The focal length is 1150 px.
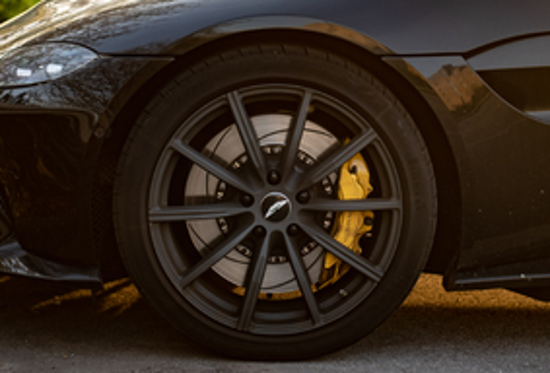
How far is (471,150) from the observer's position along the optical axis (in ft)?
9.49

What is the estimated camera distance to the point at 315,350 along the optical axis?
301cm

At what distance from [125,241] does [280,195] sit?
0.41 meters

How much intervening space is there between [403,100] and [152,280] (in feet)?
2.58

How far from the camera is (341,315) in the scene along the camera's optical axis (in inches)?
118

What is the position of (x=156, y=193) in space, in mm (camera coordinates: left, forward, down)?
(299, 2906, 17)

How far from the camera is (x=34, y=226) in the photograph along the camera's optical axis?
2.96m

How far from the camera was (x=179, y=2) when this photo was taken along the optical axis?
2.99 m

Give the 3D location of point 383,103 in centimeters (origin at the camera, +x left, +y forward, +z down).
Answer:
(-27, 288, -21)

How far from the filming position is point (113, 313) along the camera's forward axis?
11.0 ft

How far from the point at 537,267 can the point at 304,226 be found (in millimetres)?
611

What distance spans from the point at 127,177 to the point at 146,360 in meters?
0.50

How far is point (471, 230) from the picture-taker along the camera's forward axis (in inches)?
116

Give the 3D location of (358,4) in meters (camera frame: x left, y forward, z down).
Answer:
(-0.21, 2.90, -0.46)

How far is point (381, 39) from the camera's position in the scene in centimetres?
287

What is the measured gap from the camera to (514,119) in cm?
288

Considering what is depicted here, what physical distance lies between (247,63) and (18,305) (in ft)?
3.53

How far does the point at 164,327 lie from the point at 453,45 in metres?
1.14
